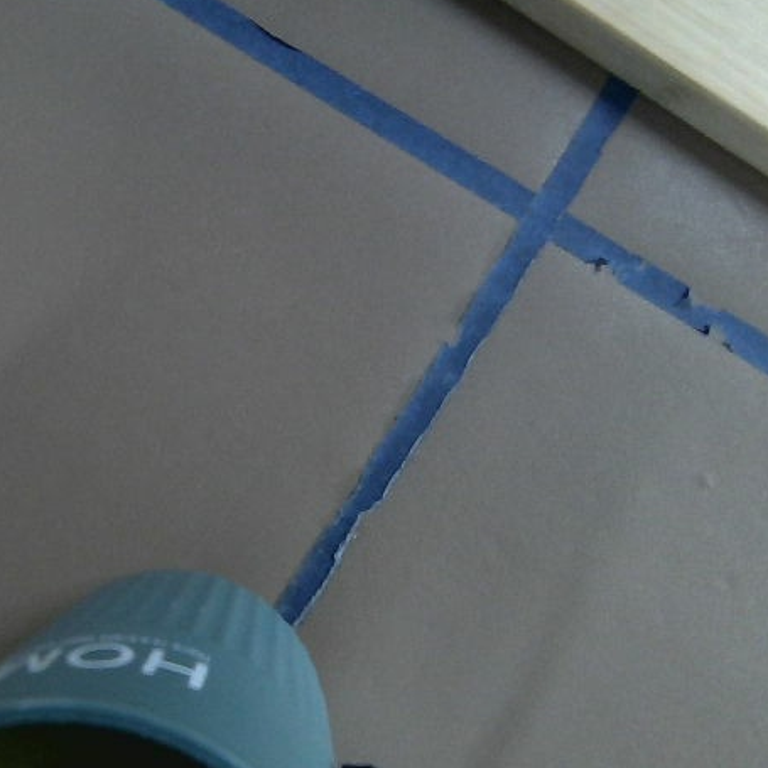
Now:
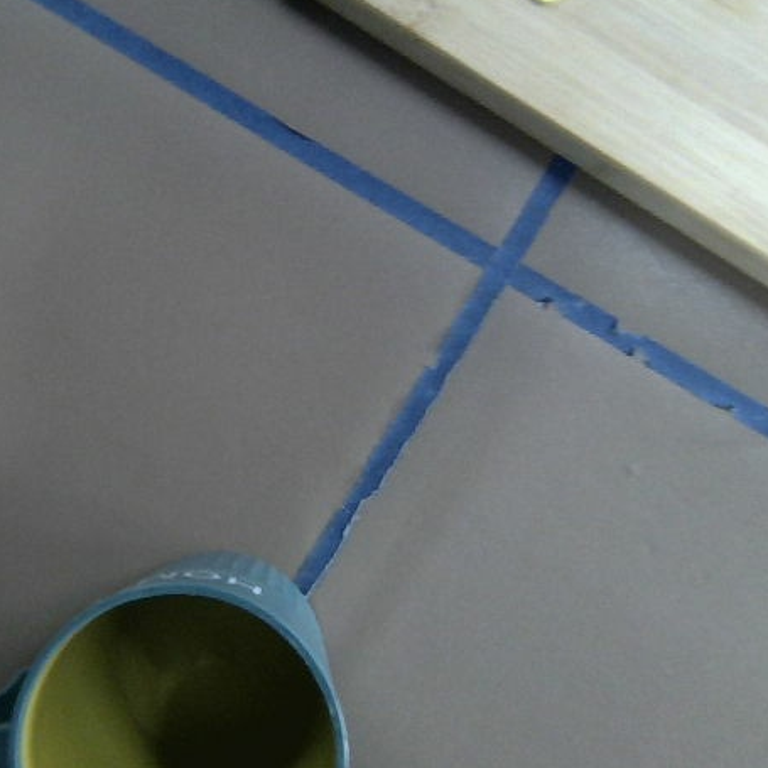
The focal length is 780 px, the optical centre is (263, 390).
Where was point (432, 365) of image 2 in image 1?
[453, 341]
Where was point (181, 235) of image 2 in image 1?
[132, 170]
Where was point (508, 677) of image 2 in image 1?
[545, 746]
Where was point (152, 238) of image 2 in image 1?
[95, 173]
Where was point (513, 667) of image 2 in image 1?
[552, 733]
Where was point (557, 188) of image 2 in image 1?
[613, 118]
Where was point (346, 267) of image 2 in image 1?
[344, 214]
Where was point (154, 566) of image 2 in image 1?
[88, 596]
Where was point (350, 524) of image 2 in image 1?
[344, 544]
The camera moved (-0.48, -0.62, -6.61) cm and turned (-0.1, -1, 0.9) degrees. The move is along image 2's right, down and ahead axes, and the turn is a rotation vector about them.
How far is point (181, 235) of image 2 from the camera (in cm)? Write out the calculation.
Match in image 1: (132, 170)
Lens distortion: small
With the camera's turn undone = (132, 170) rotated by (0.1, 1, -0.9) degrees = (142, 171)
Shift in y = 171 - 235 = -64 px
Pixels from centre = 171 - 390 = -219 px
Depth = (focal length * move down - pixels from centre * move ahead) / shift = (780 * (-0.62) - (-219) * (-6.61)) / (-64) = (-483.6 - 1447.59) / (-64) = -1931.19 / (-64) = 30.2 cm
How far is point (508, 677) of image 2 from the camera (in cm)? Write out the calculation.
Match in image 1: (545, 746)
Lens distortion: small
With the camera's turn undone = (545, 746) rotated by (0.1, 1, -0.9) degrees = (566, 742)
Shift in y = 742 - 677 = 65 px
Pixels from centre = 742 - 390 = 352 px
Depth = (focal length * move down - pixels from centre * move ahead) / shift = (780 * (-0.62) - 352 * (-6.61)) / 65 = (-483.6 - (-2326.72)) / 65 = 1843.12 / 65 = 28.4 cm
